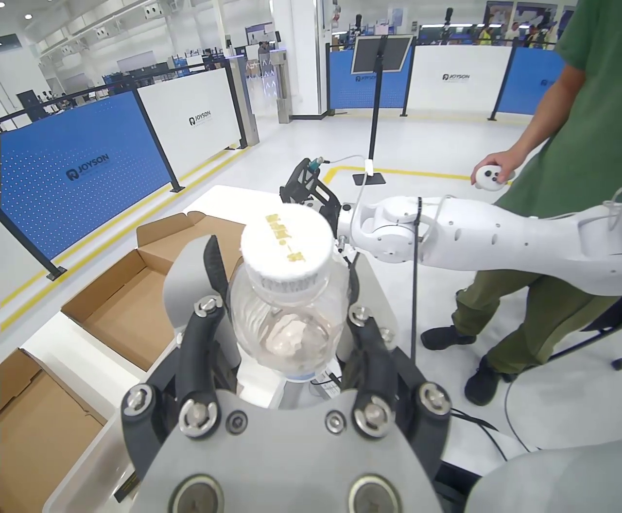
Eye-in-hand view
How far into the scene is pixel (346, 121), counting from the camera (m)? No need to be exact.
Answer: Around 4.29 meters.
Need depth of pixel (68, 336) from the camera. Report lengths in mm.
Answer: 501 millimeters, roughly.
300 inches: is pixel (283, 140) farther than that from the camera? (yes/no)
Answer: No
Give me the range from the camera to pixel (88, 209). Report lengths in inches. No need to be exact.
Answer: The depth is 79 inches.
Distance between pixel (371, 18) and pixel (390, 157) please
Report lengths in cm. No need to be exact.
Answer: ~291 centimeters
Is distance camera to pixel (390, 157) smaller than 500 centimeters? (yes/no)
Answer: Yes
